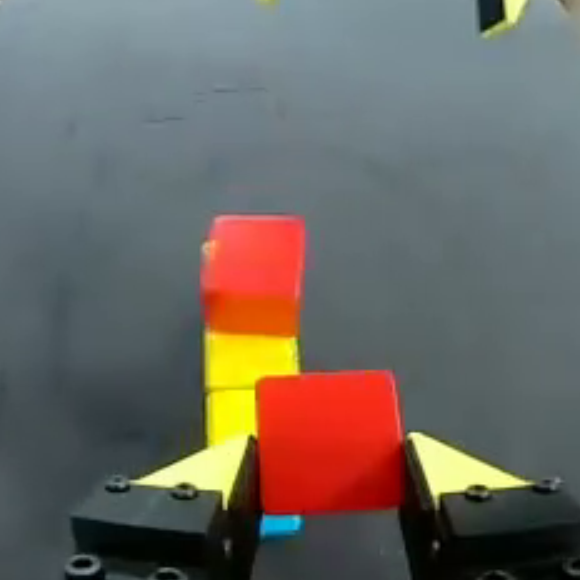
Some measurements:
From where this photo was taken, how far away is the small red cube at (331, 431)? 108 mm
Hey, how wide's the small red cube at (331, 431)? 31 mm
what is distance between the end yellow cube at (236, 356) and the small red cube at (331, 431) 79 mm
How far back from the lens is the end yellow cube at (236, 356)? 180 mm
